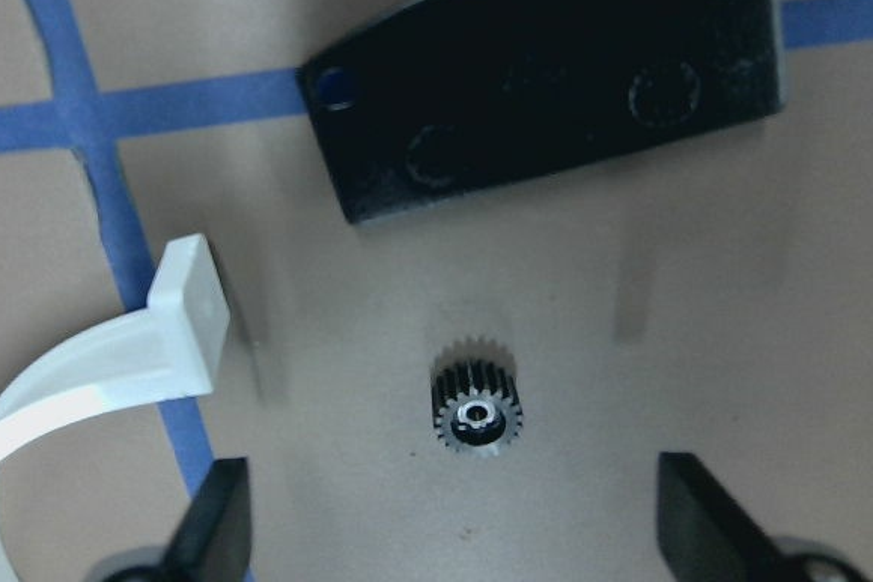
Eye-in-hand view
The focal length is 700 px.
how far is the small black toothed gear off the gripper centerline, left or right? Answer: 0.007 m to the right.
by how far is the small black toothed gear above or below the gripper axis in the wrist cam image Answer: 0.012 m up.
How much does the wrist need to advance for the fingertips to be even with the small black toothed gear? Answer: About 0.008 m.
